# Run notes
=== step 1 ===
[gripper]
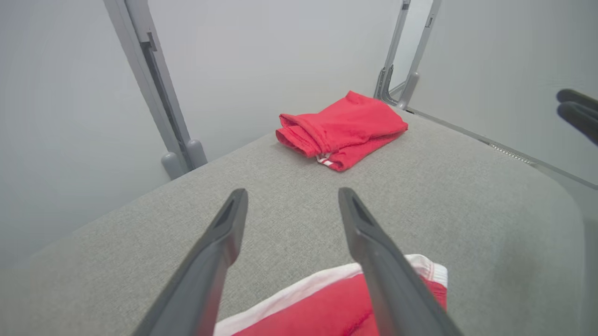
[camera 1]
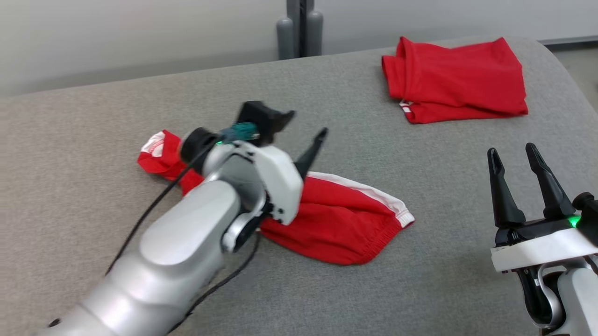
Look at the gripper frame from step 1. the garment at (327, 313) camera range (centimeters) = 17
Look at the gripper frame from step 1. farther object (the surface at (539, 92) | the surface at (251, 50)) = surface at (539, 92)
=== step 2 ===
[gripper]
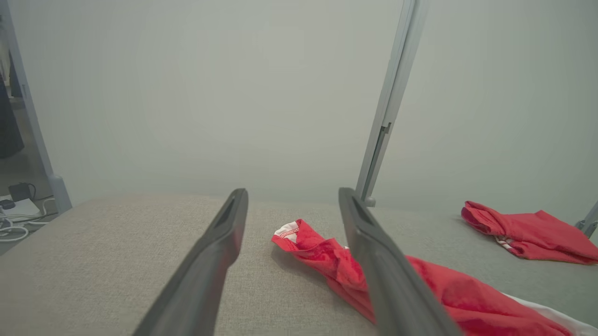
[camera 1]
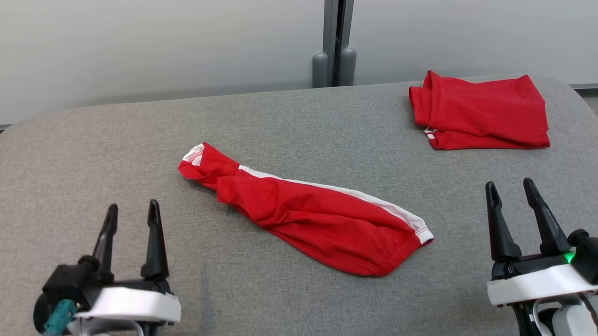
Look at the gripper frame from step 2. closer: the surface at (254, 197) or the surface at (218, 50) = surface at (218, 50)
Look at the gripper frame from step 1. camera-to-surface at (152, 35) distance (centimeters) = 44
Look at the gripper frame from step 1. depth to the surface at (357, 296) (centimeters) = 18
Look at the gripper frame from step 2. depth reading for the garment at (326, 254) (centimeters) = 27
